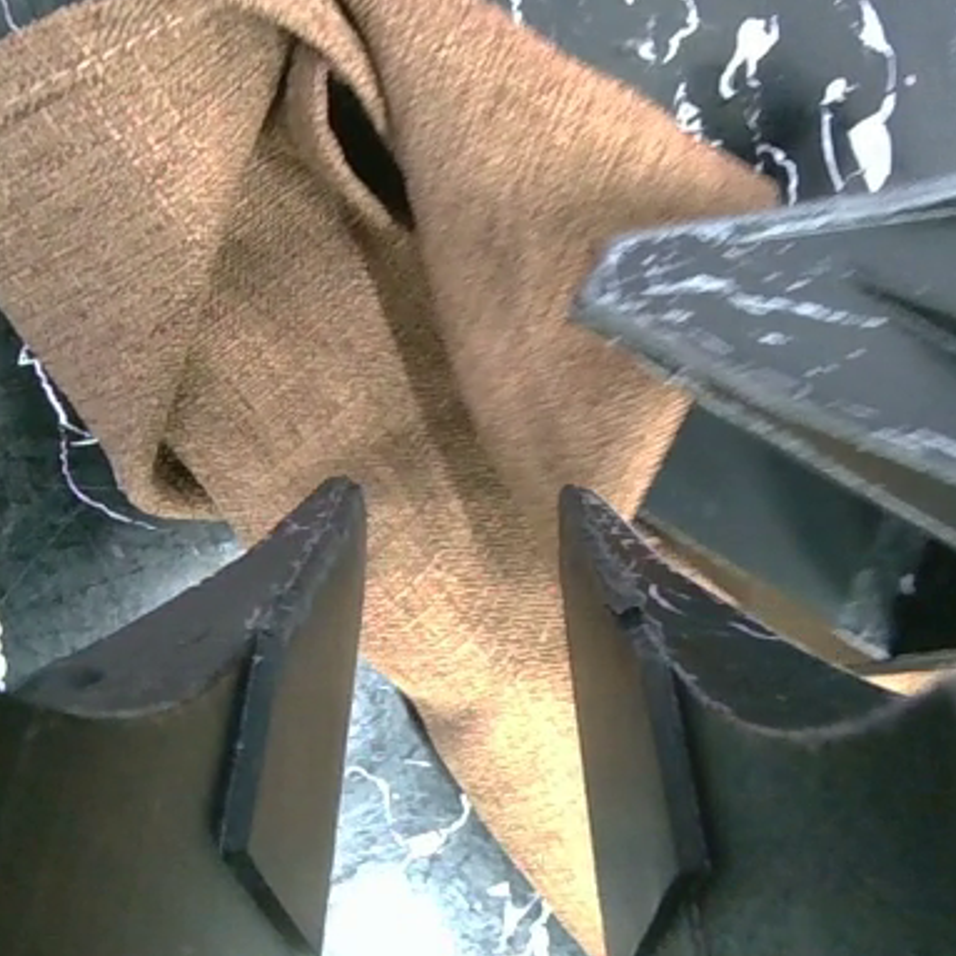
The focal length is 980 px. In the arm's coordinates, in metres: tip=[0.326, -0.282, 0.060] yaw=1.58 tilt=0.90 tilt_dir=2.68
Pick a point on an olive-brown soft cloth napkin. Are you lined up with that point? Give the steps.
Olive-brown soft cloth napkin: pixel (268, 318)
Going straight down, the gripper lands at: (408, 486)
Error right in the picture ≈ -0.022 m
Error up in the picture ≈ 0.028 m
Picture right, in the arm's axes = (cos(yaw), sin(yaw)) = (cos(1.58), sin(1.58)) = (-0.009, 1.000)
Picture up, in the arm's axes = (-sin(yaw), cos(yaw)) = (-1.000, -0.009)
Move = error right × picture right + error up × picture up = -0.022 × (-0.009, 1.000) + 0.028 × (-1.000, -0.009) = (-0.028, -0.022) m
Goal = tip + move = (0.326, -0.282) + (-0.028, -0.022) = (0.298, -0.304) m
Distance to move = √((-0.028)² + (-0.022)²) = 0.036 m
Lined up (within 0.02 m)? 0.036 ≥ 0.02, so no
